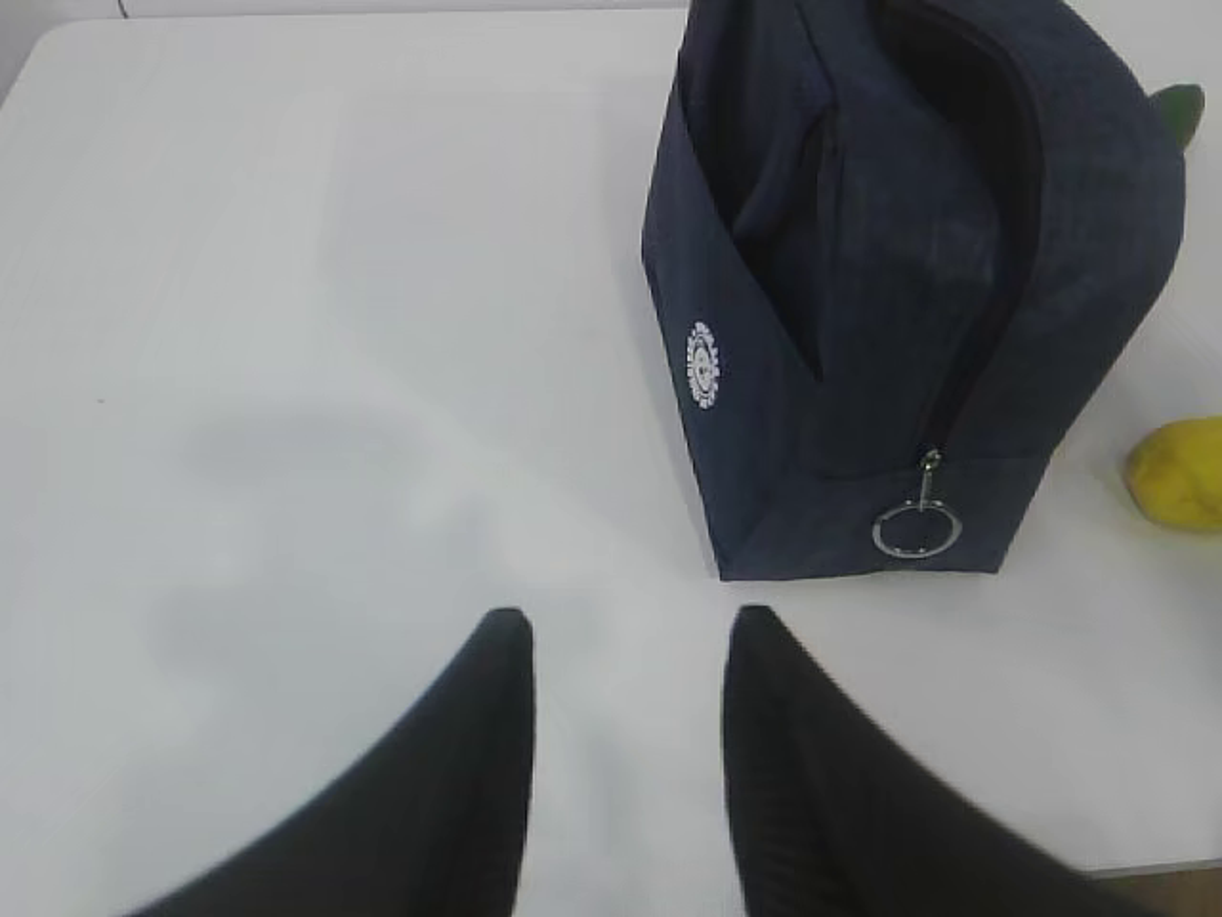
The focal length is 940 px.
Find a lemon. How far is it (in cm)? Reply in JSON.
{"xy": [1182, 472], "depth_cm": 38.1}
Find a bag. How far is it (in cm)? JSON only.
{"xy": [841, 287], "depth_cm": 26.6}
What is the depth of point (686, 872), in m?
0.307
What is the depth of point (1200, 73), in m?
0.612
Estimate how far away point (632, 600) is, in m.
0.367
